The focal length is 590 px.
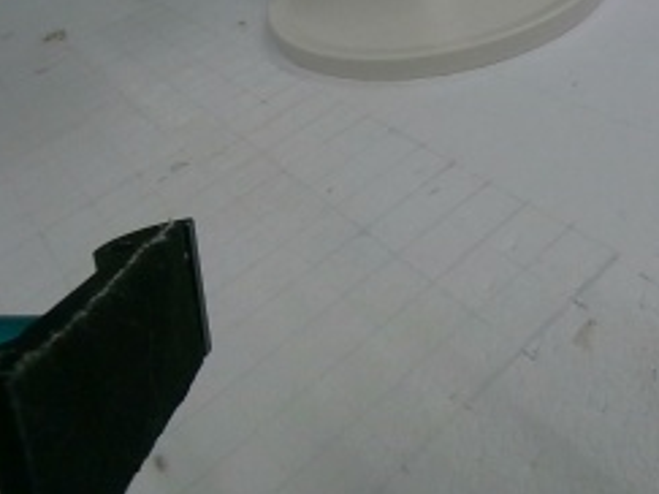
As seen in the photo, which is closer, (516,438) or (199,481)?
(516,438)

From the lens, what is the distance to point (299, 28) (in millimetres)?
337

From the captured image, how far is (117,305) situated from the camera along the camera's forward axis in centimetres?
7.7

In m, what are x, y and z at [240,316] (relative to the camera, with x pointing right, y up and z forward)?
(-0.030, -0.024, 0.212)

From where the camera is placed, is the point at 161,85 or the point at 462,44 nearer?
the point at 462,44

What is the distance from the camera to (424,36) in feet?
0.95

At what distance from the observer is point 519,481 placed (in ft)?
0.48

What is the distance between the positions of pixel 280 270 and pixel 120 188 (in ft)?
0.36

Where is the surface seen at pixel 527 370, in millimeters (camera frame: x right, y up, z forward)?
(57, -35, 164)

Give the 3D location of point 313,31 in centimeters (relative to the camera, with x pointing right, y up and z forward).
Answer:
(-0.8, 12.1, 32.9)

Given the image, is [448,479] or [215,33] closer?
[448,479]

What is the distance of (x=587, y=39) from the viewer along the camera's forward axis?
268 millimetres

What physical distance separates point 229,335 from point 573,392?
0.11 m

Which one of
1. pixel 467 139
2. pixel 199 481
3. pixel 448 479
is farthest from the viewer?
pixel 467 139

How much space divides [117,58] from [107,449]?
1.211ft

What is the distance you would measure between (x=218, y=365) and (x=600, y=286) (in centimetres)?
12.5

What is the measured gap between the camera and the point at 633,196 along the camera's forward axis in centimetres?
19.5

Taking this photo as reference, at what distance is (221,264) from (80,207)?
9.4 cm

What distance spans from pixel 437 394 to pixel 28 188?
23.9 cm

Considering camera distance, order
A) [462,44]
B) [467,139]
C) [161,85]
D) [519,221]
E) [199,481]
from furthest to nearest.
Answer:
[161,85] > [462,44] > [467,139] > [519,221] > [199,481]

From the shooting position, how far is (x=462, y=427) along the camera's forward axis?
6.28 inches

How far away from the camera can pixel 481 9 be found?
294 millimetres

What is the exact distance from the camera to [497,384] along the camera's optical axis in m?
0.16
